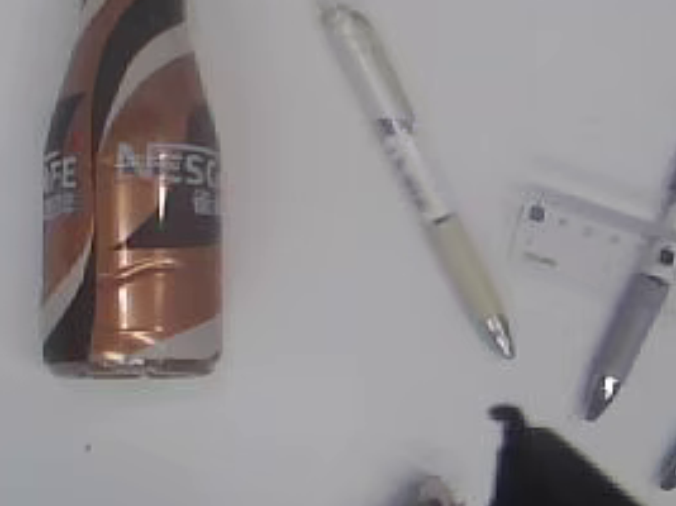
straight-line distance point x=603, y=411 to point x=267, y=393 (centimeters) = 12.3
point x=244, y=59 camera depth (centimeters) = 43.9
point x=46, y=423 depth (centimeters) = 41.3
